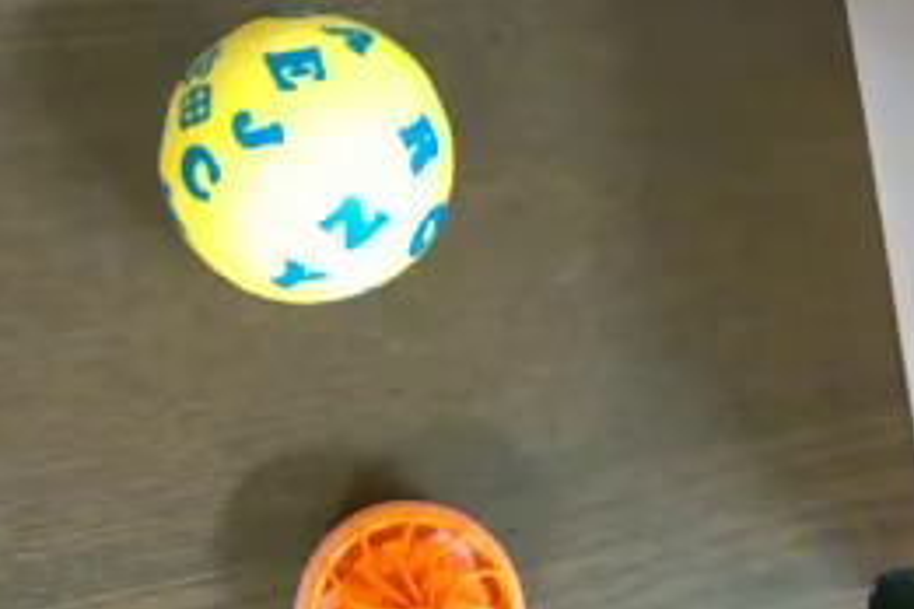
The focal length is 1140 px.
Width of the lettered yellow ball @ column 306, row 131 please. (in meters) 0.062 m.
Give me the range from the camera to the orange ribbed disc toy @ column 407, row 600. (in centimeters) 25.1 cm.
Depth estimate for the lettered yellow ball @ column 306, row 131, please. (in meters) 0.232 m.
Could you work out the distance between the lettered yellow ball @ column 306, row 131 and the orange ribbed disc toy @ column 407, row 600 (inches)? 4.2 in.
